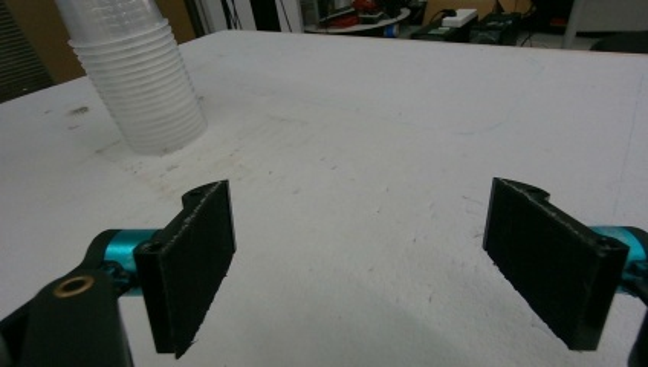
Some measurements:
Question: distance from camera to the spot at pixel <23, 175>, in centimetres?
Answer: approx. 28.0 centimetres

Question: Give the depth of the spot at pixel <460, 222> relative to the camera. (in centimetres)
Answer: approx. 17.1 centimetres

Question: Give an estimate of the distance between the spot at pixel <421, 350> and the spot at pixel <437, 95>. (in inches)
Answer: approx. 9.0 inches

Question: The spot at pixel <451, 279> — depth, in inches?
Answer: approx. 5.7 inches

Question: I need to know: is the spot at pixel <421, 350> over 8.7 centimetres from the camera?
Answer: yes

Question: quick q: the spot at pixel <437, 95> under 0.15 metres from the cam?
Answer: no

